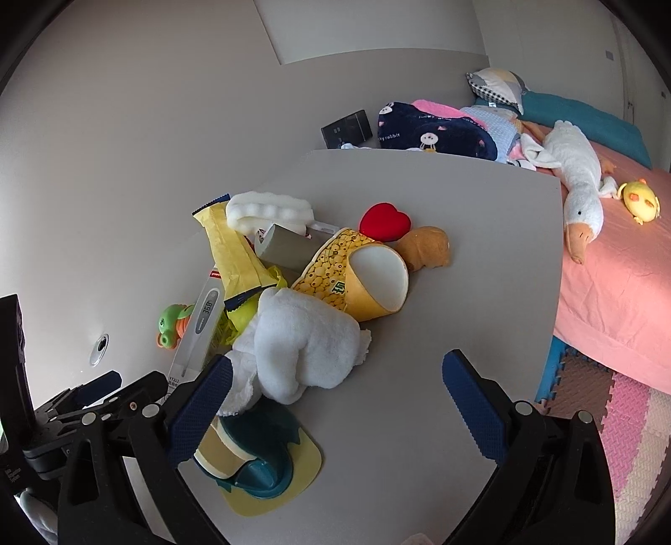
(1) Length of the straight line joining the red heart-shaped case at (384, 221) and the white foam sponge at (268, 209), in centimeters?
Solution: 10.6 cm
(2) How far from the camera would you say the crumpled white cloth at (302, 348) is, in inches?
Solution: 5.0 in
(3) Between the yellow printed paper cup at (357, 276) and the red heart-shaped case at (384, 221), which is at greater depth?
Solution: the red heart-shaped case
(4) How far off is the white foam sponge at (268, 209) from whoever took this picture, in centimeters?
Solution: 21.8 cm
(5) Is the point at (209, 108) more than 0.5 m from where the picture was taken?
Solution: no
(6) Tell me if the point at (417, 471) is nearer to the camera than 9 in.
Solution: yes
